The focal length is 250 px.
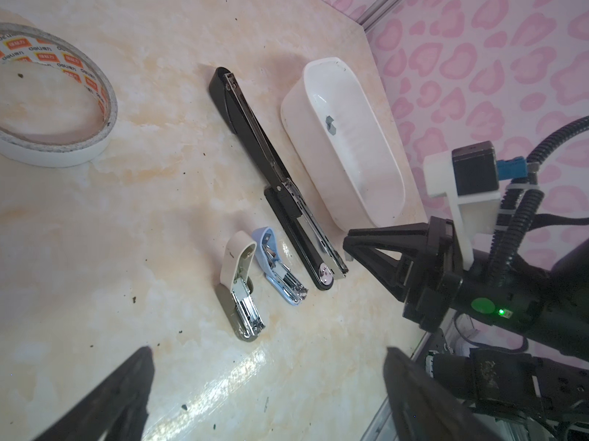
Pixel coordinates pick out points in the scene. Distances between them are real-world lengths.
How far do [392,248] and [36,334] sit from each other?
0.291m

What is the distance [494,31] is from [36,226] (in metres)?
0.855

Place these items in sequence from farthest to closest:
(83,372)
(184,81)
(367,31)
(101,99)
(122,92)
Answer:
(367,31), (184,81), (122,92), (101,99), (83,372)

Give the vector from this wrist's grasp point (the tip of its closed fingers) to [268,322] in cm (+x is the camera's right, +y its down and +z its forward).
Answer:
(-1.8, 5.5, 17.8)

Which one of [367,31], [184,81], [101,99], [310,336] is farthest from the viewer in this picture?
[367,31]

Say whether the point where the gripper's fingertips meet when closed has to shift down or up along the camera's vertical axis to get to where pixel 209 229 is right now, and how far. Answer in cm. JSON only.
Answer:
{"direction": "up", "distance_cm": 4.2}

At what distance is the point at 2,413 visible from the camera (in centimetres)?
12.5

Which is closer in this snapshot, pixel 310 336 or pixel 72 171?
pixel 72 171

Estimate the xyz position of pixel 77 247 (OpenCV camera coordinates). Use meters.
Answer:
(-0.162, 0.019, 0.166)

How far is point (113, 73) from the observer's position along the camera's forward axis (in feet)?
0.694

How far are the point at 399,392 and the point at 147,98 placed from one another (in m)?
0.284

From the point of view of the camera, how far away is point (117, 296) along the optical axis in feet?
0.583

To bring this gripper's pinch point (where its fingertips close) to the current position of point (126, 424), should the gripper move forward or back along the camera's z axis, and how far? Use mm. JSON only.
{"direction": "back", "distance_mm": 19}

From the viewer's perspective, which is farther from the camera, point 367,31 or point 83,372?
point 367,31

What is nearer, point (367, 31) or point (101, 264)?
point (101, 264)

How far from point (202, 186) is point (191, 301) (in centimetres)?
10.8

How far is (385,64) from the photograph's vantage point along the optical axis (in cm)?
74.1

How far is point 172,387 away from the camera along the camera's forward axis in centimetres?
19.1

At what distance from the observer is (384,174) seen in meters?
0.465

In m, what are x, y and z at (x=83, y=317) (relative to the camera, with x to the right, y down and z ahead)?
(-0.151, 0.065, 0.161)

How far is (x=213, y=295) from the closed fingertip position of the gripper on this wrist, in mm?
157

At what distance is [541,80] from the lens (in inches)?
22.66

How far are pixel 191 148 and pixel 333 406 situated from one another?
0.329m

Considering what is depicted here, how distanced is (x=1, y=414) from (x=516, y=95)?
0.884 meters

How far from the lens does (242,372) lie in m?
0.237

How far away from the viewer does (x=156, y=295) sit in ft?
0.648

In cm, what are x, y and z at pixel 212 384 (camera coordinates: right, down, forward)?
(-7.4, 13.7, 21.4)
